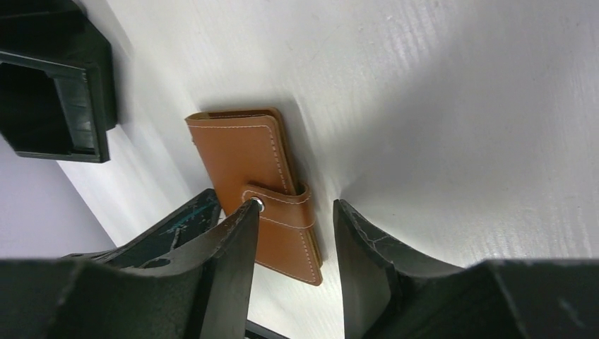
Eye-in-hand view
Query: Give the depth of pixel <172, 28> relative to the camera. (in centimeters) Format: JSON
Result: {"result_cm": 17.1}
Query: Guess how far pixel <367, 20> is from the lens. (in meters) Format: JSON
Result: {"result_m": 0.102}
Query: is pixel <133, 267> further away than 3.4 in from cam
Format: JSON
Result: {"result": true}
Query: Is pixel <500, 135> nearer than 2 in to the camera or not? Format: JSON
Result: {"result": false}
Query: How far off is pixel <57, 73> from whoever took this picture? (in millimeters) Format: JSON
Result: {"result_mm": 196}
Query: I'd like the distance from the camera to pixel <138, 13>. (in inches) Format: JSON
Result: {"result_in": 7.3}
